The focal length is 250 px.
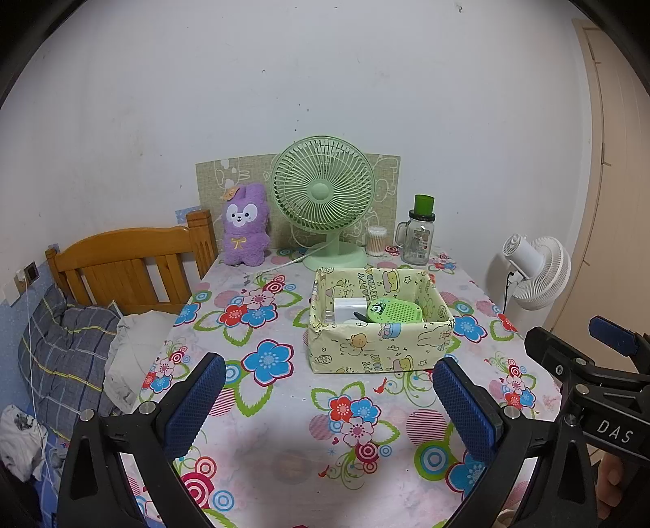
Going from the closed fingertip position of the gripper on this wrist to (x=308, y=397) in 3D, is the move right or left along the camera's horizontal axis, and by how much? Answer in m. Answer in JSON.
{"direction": "left", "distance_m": 0.027}

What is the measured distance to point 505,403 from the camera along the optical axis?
0.28 m

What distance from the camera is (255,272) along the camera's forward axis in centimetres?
63.4

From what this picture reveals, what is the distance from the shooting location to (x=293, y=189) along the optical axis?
1.587ft

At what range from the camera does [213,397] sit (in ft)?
0.30

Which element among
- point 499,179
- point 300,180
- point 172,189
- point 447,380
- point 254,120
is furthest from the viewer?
point 499,179

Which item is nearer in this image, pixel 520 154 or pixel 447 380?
pixel 447 380

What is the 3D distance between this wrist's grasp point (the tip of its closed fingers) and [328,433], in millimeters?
211

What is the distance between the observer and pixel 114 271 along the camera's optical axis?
69.7 centimetres

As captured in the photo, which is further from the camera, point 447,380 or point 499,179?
point 499,179

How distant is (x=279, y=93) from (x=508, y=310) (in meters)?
1.35

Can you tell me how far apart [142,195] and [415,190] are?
0.88 m

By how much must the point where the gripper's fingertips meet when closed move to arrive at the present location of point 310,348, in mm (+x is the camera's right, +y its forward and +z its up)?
(-23, 196, -52)

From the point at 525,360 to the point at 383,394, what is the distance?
294 millimetres

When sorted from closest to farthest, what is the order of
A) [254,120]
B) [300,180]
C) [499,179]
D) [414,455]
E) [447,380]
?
[447,380] → [414,455] → [300,180] → [254,120] → [499,179]

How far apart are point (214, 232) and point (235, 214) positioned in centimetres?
14.2

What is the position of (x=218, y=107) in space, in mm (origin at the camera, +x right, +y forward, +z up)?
(-307, 523, 495)

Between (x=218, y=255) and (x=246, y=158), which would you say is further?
(x=218, y=255)

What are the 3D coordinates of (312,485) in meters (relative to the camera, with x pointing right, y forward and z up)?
(-0.017, 0.213, -0.227)

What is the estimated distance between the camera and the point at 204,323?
456 mm

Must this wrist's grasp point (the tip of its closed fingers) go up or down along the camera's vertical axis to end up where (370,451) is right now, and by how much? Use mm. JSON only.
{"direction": "down", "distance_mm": 169}

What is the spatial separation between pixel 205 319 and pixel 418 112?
783 mm

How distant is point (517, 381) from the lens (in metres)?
0.31

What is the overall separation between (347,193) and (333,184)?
35mm

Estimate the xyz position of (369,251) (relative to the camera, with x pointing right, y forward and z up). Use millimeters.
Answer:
(121, 719, 95)

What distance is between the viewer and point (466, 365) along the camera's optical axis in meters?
0.36

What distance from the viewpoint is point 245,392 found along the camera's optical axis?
32.7cm
